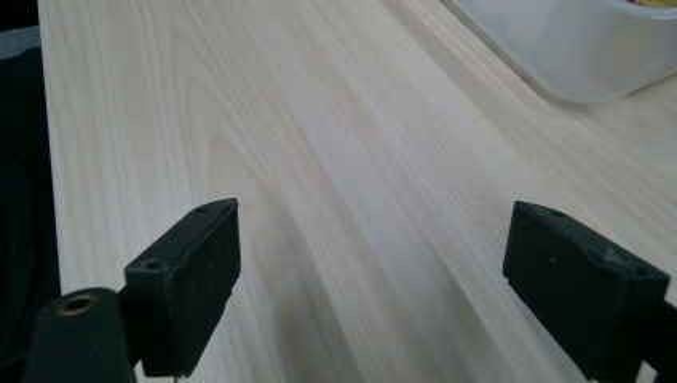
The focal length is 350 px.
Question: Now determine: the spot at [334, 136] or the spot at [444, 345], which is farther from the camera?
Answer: spot at [334, 136]

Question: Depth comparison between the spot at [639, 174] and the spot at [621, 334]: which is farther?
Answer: spot at [639, 174]

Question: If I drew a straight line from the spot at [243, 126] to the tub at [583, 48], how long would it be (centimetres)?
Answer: 14.2

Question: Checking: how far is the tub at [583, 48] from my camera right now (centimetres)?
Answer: 13.0

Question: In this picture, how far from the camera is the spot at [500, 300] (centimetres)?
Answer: 11.8

